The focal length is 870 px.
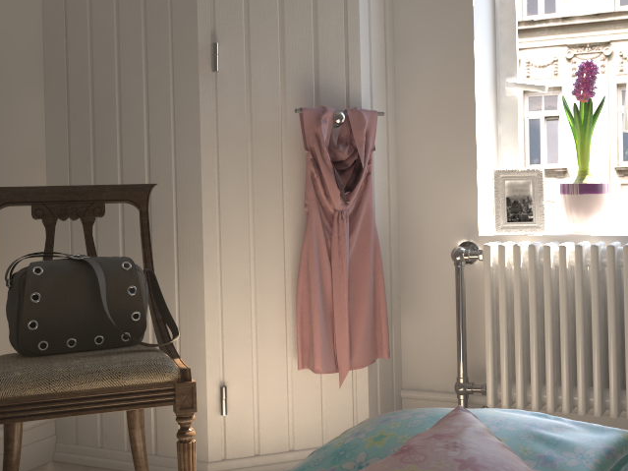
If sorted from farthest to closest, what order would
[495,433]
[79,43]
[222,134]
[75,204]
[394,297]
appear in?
[394,297] → [79,43] → [222,134] → [75,204] → [495,433]

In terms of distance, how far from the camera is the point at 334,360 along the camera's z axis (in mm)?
2695

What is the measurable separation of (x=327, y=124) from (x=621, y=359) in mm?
1152

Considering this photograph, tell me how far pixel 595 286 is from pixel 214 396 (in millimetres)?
1186

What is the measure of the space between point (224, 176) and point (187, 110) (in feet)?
0.74

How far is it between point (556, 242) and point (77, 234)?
1.53 meters

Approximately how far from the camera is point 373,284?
277 centimetres

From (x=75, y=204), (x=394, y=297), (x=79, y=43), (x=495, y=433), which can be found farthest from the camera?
(x=394, y=297)

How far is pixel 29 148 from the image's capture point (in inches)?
111

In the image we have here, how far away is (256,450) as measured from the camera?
2.70 metres

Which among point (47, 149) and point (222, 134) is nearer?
point (222, 134)

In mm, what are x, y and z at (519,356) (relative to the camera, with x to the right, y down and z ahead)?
(638, 375, 2681)

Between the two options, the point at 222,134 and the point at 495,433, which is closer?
the point at 495,433

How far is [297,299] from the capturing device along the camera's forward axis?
8.71 ft

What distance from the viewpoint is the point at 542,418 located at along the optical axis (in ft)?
2.92

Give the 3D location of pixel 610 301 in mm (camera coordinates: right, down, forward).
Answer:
(881, 196, 2539)

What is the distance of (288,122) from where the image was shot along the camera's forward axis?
2.68 meters

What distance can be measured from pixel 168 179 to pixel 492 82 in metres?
1.20

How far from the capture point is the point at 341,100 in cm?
273

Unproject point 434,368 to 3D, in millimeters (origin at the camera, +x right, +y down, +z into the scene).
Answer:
(417, 456, 2990)

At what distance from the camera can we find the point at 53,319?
6.91 ft

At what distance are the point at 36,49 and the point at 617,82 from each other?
1.93 metres

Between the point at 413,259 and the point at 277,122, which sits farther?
the point at 413,259
